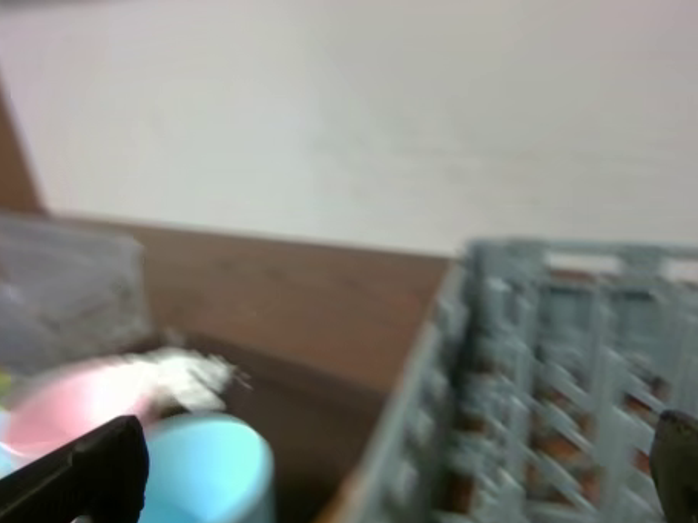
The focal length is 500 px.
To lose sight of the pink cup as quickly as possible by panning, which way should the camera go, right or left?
Right
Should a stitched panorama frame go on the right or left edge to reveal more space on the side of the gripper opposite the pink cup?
Right
